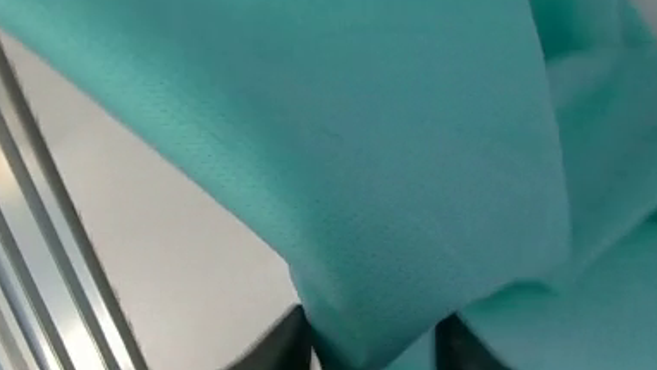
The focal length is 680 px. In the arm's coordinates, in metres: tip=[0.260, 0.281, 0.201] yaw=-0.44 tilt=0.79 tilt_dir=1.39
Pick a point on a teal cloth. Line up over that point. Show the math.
Teal cloth: pixel (374, 30)
Where the gripper would land: (370, 316)
Offset right in the picture ≈ 0.001 m
Offset up in the picture ≈ 0.061 m
Picture right, in the arm's axes = (cos(yaw), sin(yaw)) = (cos(-0.44), sin(-0.44)) = (0.905, -0.426)
Picture up, in the arm's axes = (-sin(yaw), cos(yaw)) = (0.426, 0.905)
Move = offset right · picture right + offset up · picture up = 0.001 · (0.905, -0.426) + 0.061 · (0.426, 0.905) = (0.027, 0.055) m
Target = tip + move = (0.260, 0.281) + (0.027, 0.055) = (0.287, 0.336) m
Distance to move = √(0.027² + 0.055²) = 0.061 m
Lined up to begin with (within 0.02 m)? 0.061 ≥ 0.02, so no
